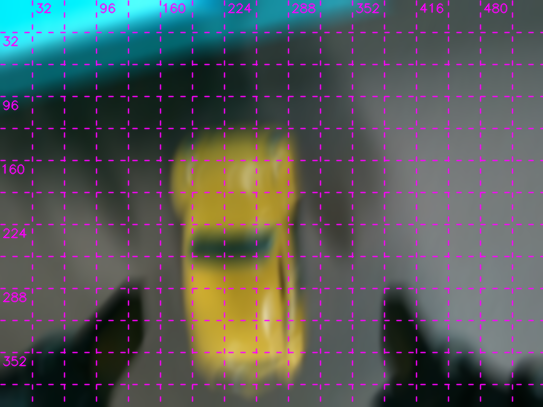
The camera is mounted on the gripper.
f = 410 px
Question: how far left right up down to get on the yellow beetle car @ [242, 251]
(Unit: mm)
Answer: Move 6 mm to the left and 32 mm up.

